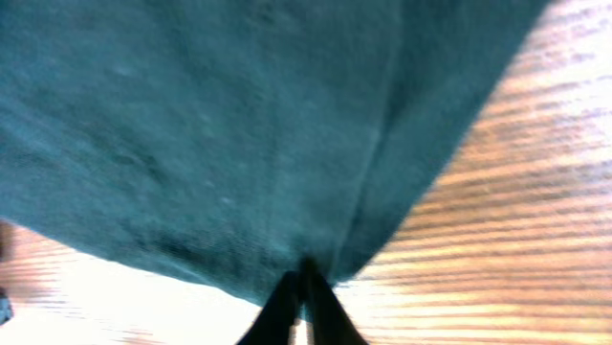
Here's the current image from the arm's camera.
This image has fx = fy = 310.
From the jaws, how far left or right is the fabric at pixel (232, 130)? Lining my fingers up with the fabric at pixel (232, 130) takes a sideways move of 1.6 cm to the left.
For this image, determine the depth of the fabric at pixel (232, 130). The image puts the fabric at pixel (232, 130) at a depth of 7.0 cm.
